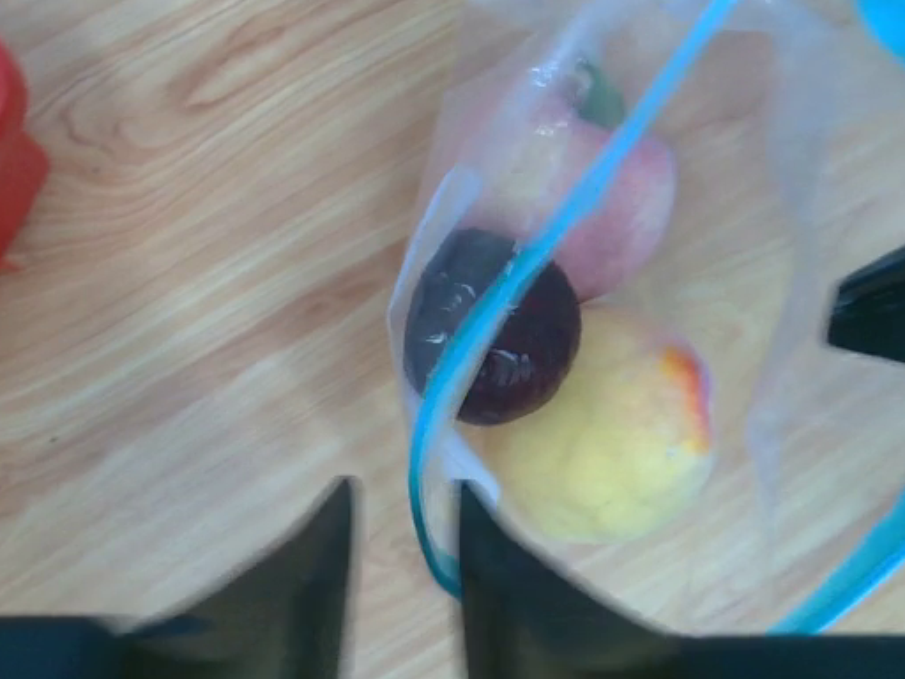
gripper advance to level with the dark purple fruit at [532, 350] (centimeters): 4.5
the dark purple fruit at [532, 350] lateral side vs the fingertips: right
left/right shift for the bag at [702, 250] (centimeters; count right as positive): 12.2
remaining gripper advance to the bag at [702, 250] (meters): 0.152
